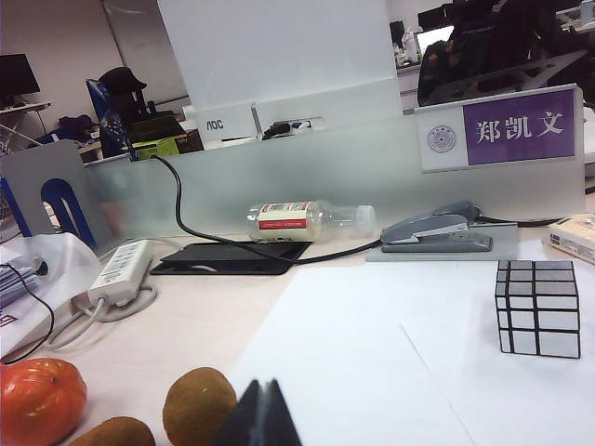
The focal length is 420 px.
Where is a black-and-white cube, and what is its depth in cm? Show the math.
Location: (539, 308)
Edges: (537, 261), (537, 355)
Size in the image = 355 - 261 = 94 px
Actual size: about 7.7 cm
Depth = focal length * actual size / size in the image = 420 * 7.7 / 94 = 34.4 cm
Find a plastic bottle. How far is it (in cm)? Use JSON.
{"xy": [306, 217], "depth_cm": 64.2}
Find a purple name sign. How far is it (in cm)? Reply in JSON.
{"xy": [501, 128], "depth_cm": 53.0}
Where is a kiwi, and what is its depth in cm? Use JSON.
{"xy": [198, 407], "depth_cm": 32.4}
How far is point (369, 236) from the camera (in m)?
0.643
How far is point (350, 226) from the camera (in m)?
0.644
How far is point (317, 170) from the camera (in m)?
0.672
